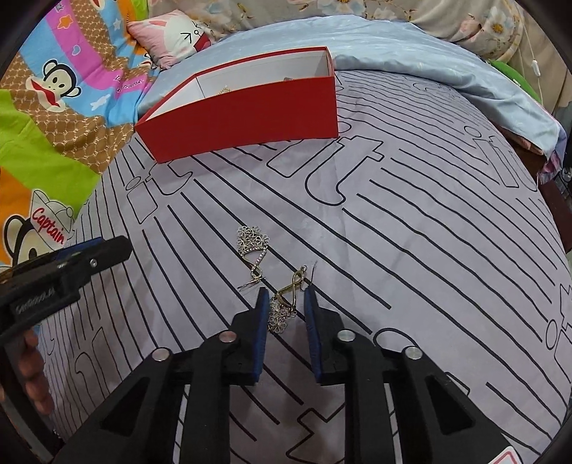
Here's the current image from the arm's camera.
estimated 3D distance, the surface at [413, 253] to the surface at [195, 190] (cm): 19.5
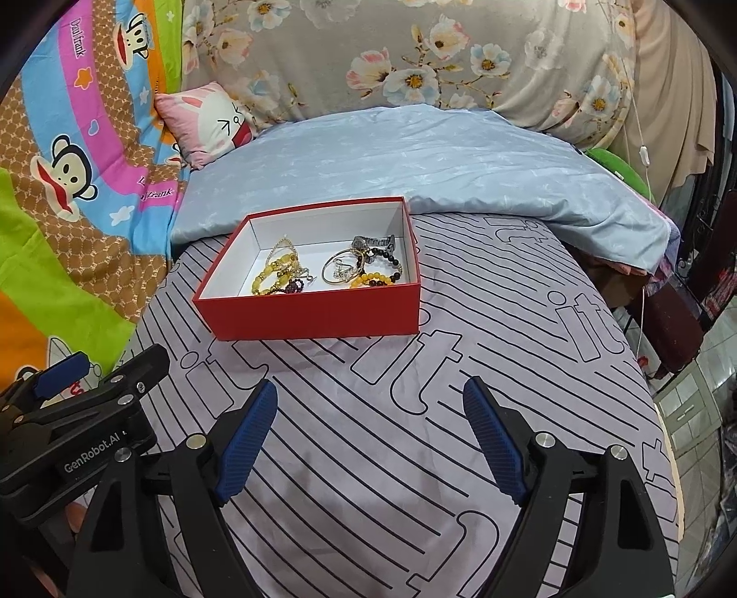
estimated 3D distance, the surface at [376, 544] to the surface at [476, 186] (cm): 52.2
